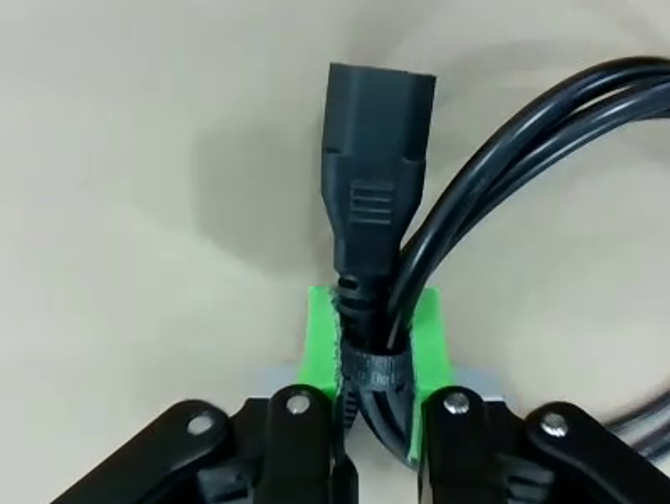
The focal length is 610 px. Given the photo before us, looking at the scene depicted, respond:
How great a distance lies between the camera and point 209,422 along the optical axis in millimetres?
105

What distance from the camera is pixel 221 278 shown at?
16.9 centimetres

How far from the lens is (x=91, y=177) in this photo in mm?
155

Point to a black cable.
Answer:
(381, 181)

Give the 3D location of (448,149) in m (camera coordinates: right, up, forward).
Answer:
(0.029, 0.026, 0.154)

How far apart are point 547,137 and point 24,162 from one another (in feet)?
0.44

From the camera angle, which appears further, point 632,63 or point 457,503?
point 632,63

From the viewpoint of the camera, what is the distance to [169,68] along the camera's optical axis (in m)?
0.14

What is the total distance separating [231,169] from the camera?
0.510ft

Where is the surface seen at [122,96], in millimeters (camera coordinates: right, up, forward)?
(-55, 39, 146)

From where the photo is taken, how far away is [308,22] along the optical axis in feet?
0.46

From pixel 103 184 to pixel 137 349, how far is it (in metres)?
0.05

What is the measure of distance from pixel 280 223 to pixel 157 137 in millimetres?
40

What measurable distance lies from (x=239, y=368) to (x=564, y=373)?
10.4 cm

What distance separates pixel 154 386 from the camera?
18.4 centimetres

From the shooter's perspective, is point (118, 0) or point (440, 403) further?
point (118, 0)

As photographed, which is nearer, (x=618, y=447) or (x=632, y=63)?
(x=618, y=447)

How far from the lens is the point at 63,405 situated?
18.8 centimetres
